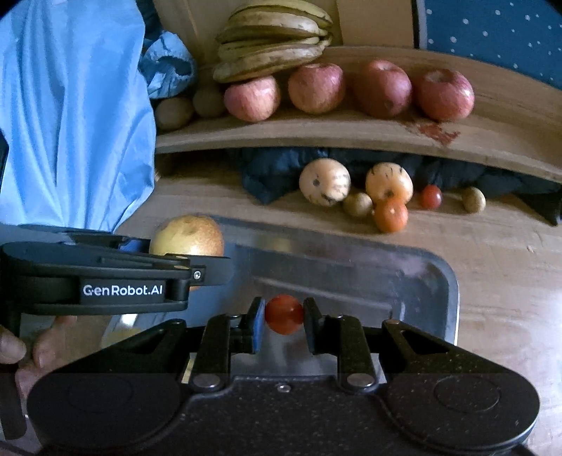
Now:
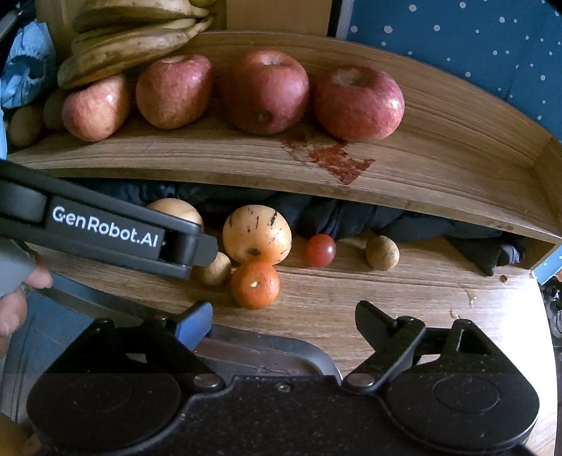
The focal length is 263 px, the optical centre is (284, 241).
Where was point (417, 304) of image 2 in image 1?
[503, 239]
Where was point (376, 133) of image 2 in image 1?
[458, 113]
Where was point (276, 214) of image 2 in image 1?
[402, 169]
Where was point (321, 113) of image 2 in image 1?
[422, 102]
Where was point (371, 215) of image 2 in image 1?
[463, 171]
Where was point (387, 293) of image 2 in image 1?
[481, 229]
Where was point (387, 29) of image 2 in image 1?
[452, 39]
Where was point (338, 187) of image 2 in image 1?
[440, 148]
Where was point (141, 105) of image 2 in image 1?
[295, 96]
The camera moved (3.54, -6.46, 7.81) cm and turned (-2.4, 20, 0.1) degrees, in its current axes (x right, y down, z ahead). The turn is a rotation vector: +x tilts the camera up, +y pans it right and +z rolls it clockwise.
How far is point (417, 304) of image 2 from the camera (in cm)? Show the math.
Match in image 1: (503, 239)
Lens distortion: too large to triangulate
Estimated depth ≈ 19.1 cm
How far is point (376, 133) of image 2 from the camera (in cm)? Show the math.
Match in image 1: (458, 113)
Lens distortion: too large to triangulate
Estimated depth ≈ 16.8 cm
